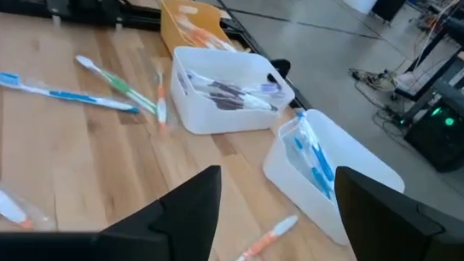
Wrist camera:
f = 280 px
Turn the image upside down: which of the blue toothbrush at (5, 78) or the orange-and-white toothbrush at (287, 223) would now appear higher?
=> The orange-and-white toothbrush.
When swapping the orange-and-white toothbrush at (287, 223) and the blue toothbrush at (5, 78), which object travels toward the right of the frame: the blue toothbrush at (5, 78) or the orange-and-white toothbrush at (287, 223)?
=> The blue toothbrush.
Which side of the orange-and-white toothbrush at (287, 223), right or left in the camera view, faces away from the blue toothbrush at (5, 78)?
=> Right.
